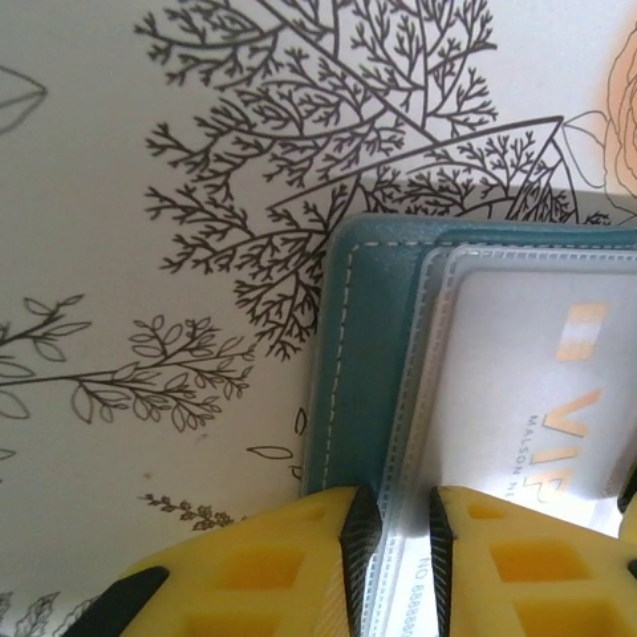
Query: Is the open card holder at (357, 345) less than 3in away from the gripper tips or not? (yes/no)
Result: Yes.
